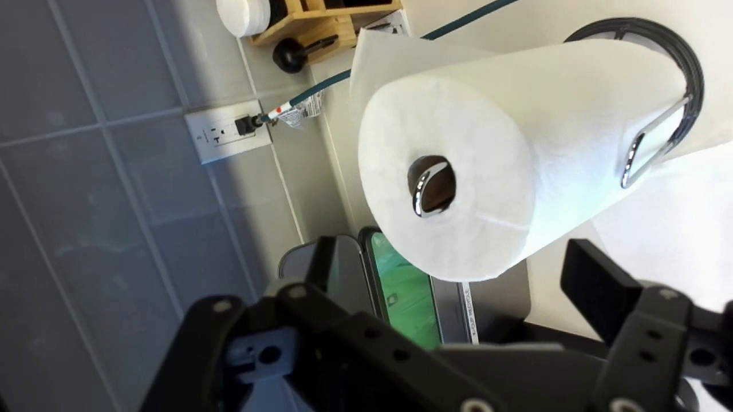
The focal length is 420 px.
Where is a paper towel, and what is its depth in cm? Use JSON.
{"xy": [530, 115], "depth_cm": 22.8}
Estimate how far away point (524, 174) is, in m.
0.226
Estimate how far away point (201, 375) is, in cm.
8.4
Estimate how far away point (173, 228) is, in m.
0.560
